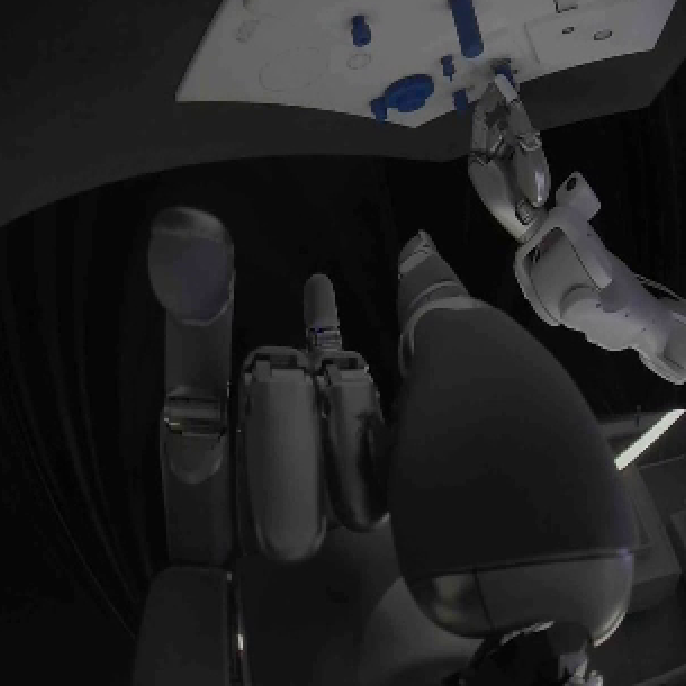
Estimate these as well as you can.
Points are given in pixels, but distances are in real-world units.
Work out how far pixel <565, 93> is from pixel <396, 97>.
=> About 344 millimeters.
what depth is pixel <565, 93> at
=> About 359 millimeters.
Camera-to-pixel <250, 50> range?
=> About 184 millimeters.
